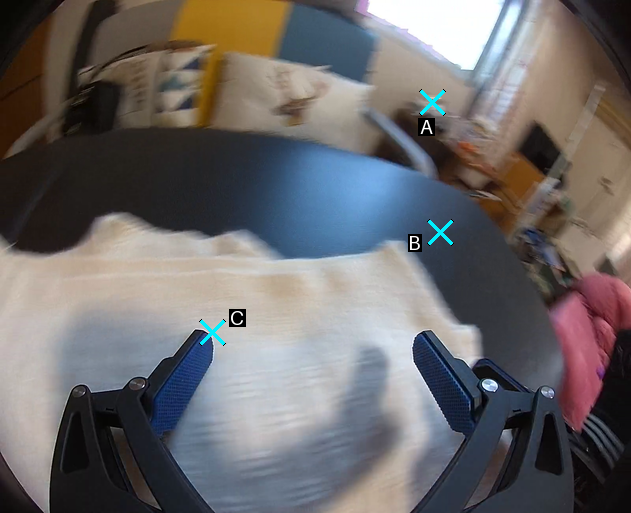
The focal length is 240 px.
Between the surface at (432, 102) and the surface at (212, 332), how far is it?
58.3in

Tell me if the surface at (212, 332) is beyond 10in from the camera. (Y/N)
N

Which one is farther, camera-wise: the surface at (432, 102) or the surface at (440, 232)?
the surface at (432, 102)

